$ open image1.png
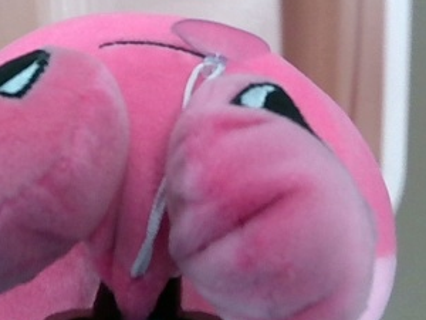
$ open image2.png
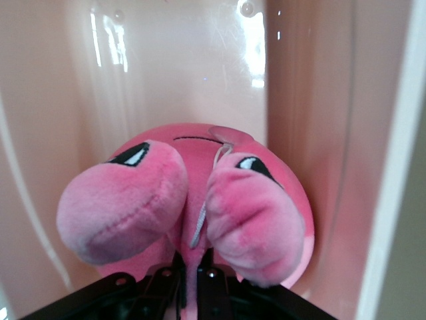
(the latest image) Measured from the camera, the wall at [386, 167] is 5.4 in away.
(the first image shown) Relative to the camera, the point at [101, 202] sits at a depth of 4.7 in.
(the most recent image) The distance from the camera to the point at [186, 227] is 5.2 in.
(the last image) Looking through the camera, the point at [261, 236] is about 3.8 in away.
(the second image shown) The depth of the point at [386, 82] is 5.3 in.
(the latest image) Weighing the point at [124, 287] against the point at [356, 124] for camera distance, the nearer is the point at [124, 287].
